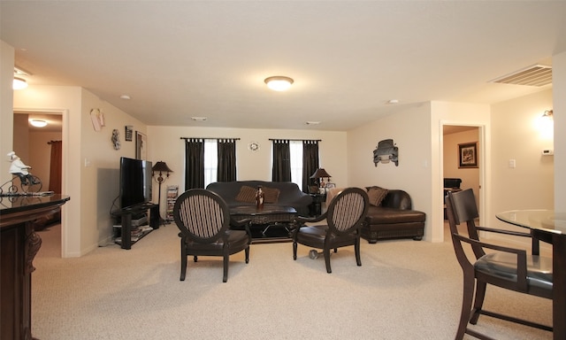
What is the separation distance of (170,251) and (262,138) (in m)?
3.76

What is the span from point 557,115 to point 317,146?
15.8ft

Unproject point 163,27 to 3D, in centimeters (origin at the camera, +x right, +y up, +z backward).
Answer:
(-92, 109, -205)

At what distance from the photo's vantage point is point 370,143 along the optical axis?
6.04 meters

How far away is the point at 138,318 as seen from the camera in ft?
6.61

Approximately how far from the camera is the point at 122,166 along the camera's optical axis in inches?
157

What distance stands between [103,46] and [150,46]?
409 millimetres

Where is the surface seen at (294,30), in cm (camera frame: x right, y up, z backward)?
(9, 109, -208)

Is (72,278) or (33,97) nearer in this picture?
(72,278)

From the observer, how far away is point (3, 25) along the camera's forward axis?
2.01 meters

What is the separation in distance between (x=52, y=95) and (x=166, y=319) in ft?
10.8

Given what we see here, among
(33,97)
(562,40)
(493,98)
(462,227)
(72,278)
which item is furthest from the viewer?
(462,227)

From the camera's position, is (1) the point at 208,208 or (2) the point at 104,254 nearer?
(1) the point at 208,208

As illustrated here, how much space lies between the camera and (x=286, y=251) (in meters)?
3.70

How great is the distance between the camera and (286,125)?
6.32 metres

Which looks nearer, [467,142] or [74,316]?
[74,316]

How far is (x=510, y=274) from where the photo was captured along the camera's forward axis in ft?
4.89

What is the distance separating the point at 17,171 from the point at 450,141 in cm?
820

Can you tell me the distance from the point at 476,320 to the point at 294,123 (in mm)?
4836

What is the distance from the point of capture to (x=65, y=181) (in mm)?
3463

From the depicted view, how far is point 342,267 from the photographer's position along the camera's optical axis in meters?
3.06

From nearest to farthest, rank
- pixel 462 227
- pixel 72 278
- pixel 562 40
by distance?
1. pixel 562 40
2. pixel 72 278
3. pixel 462 227

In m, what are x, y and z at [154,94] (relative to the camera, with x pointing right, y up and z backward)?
(-1.81, 1.06, -3.76)
